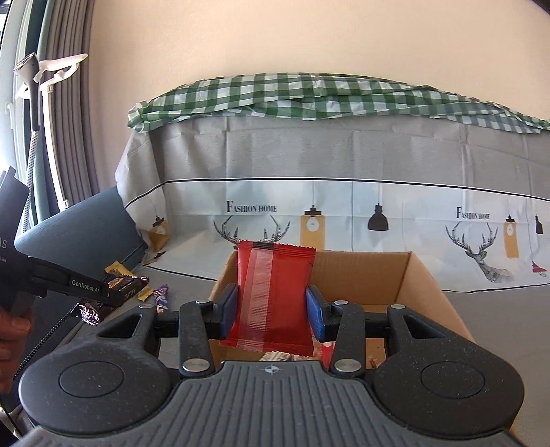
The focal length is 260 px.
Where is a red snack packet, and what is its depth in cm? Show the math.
Location: (275, 292)
Edges: (267, 351), (277, 243)
Apparent size = sqrt((277 - 267)^2 + (351 - 243)^2) = 108 px
Physical size: about 5.6 cm
Distance from the camera = focal length * physical size / apparent size = 260 * 5.6 / 108 = 13.5 cm
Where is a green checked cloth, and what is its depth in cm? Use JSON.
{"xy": [309, 96], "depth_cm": 56.9}
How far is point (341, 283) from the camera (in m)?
0.391
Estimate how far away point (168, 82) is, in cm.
73.5
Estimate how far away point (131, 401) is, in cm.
3.9
